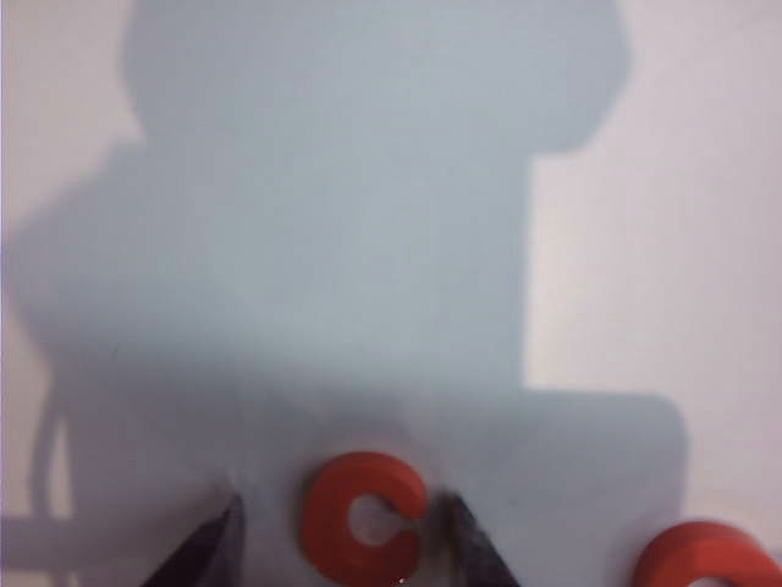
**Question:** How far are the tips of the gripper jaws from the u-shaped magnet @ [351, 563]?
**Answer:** approx. 1.2 cm

